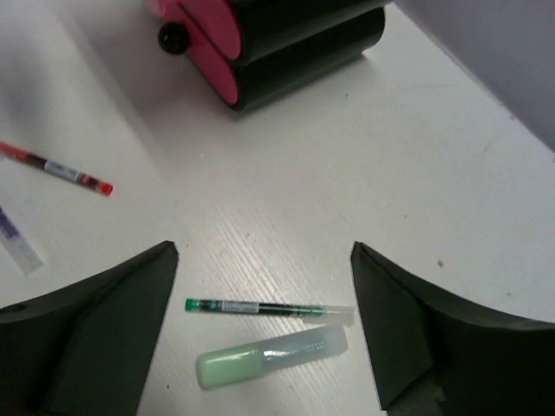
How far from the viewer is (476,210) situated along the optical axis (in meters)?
0.358

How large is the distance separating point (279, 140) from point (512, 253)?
26.6 cm

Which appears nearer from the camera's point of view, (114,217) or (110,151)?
(114,217)

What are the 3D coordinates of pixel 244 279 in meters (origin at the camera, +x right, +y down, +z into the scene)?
(-0.029, 0.057, 0.291)

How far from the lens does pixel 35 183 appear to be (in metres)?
0.293

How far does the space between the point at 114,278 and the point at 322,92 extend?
33.8 centimetres

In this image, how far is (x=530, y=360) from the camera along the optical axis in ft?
0.163

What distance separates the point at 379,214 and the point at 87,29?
0.368 meters

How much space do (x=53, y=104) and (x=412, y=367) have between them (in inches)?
14.72

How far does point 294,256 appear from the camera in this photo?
1.004 ft

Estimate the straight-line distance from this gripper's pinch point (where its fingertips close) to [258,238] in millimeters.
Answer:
158

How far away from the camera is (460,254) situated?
335 mm

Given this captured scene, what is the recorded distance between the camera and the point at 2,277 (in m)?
0.261

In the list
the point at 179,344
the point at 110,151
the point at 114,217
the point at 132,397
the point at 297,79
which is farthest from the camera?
the point at 297,79

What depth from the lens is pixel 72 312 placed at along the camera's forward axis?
7.6 centimetres

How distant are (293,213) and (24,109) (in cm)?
27.2

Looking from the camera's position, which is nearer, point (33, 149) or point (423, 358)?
point (423, 358)

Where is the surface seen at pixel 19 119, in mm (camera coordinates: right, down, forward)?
(-240, -87, 312)

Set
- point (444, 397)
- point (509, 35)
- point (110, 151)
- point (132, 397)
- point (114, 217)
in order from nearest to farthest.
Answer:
point (444, 397) → point (132, 397) → point (114, 217) → point (110, 151) → point (509, 35)

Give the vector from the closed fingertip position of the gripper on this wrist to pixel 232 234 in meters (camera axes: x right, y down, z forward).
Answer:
(-0.034, 0.002, 0.155)

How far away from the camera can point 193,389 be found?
0.835ft

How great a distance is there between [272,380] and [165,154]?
222mm

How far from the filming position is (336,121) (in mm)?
371

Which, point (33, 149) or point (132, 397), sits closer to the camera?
point (132, 397)

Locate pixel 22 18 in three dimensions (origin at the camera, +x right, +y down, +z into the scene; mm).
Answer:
(-269, -205, 355)

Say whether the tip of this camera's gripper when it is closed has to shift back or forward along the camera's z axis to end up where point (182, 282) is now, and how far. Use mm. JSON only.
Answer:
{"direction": "forward", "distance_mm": 133}

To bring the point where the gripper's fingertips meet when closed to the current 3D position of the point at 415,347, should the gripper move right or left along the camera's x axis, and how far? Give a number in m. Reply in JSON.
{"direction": "right", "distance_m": 0.041}
